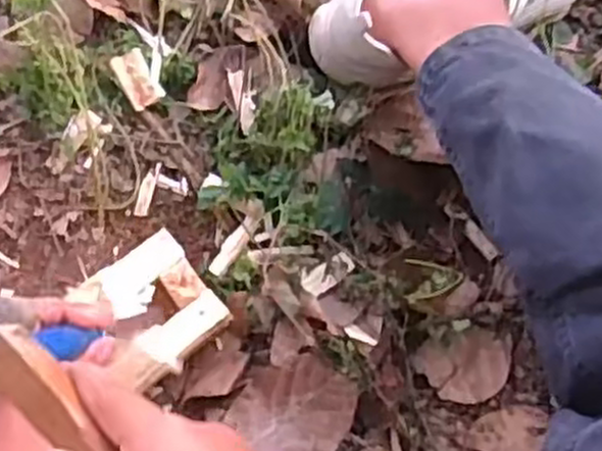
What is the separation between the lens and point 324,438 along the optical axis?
2.159 feet

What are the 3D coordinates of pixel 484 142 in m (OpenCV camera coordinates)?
(0.127, -0.059, 0.592)

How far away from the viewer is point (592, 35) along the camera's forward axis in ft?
2.62

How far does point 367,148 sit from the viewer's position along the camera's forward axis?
72.7 cm

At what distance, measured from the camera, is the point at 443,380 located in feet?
2.30

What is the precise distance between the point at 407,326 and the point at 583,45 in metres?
0.33

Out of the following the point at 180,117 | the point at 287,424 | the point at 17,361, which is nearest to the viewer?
the point at 17,361

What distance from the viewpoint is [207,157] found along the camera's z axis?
72.8 centimetres

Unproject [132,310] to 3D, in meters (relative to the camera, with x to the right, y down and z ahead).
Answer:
(-0.132, 0.066, 0.638)

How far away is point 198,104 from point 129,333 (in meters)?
0.22

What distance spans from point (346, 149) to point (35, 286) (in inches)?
11.67

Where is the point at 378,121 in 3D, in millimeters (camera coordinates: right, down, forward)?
(67, -92, 732)

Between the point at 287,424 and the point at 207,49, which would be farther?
the point at 207,49

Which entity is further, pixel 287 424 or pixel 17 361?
pixel 287 424

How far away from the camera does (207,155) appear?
728 millimetres

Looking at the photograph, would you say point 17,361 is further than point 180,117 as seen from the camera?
No

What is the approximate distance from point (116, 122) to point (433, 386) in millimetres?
348

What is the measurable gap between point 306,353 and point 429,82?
23.2 cm

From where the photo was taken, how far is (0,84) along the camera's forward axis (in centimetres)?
72.4

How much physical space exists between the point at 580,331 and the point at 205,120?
1.186 feet

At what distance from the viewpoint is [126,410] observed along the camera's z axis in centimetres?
35.9

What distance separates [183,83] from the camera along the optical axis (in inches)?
28.72

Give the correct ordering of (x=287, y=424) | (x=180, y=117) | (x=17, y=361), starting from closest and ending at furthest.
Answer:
(x=17, y=361), (x=287, y=424), (x=180, y=117)
